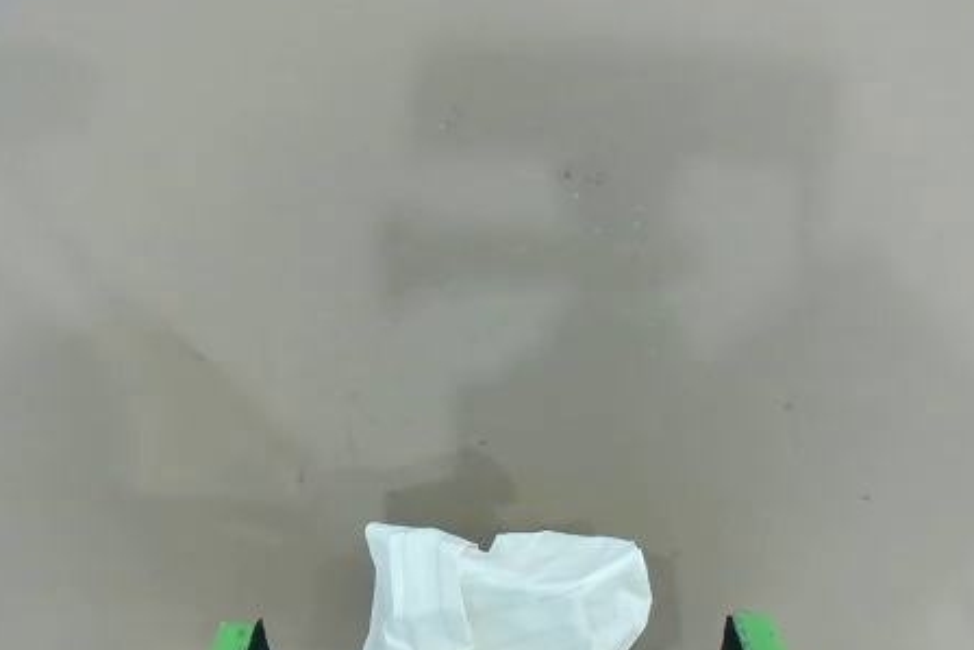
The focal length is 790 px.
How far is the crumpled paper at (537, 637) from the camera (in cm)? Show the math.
Real span ≈ 4.8 cm
Endpoints: (370, 621), (632, 646)
Apparent span = √((632 - 370)² + (646 - 621)²) = 263 px
Distance from the camera = focal length · real span / apparent span = 790 · 4.8 / 263 = 14.4 cm
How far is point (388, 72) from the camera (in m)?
0.139
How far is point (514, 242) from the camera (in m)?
0.145
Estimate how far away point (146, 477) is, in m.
0.161
